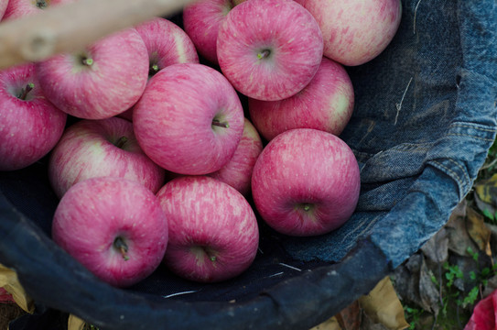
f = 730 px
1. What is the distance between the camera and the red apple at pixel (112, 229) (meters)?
Around 0.493 meters.
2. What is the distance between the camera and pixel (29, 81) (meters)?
Around 0.544 meters.
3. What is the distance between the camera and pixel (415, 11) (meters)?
Around 0.615 meters.
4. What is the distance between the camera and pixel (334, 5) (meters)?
Around 0.607 meters.
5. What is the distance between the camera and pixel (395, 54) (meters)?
Around 0.636 meters.
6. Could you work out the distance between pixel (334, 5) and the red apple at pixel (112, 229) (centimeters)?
Around 26.7 centimeters.
